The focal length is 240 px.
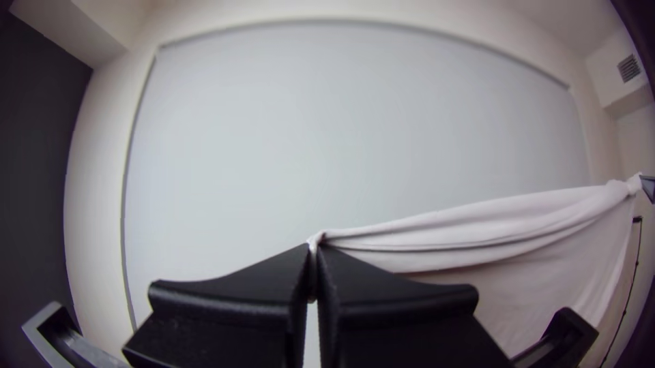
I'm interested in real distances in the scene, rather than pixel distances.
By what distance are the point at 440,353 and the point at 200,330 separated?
46 mm

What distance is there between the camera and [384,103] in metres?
0.43

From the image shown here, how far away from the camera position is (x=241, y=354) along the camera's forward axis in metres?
0.03

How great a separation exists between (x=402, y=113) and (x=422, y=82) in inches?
4.08

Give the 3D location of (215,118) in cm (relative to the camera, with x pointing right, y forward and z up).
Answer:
(-20.7, 46.1, 14.6)

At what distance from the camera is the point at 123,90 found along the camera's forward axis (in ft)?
1.72

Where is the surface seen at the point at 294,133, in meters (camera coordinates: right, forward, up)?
(-0.034, 0.437, 0.101)

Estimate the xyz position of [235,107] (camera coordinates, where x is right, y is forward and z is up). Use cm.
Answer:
(-16.2, 46.0, 16.8)

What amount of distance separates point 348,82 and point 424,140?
0.629ft

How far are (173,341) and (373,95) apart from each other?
48.3 centimetres

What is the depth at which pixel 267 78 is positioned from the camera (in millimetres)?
466

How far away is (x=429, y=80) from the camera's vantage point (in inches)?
17.13

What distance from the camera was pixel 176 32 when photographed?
538 millimetres

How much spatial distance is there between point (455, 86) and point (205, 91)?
22.73 inches

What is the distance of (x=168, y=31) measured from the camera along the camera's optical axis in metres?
0.55

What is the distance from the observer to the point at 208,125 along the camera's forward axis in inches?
18.14

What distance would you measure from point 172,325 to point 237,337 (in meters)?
0.01

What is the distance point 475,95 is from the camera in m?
0.42
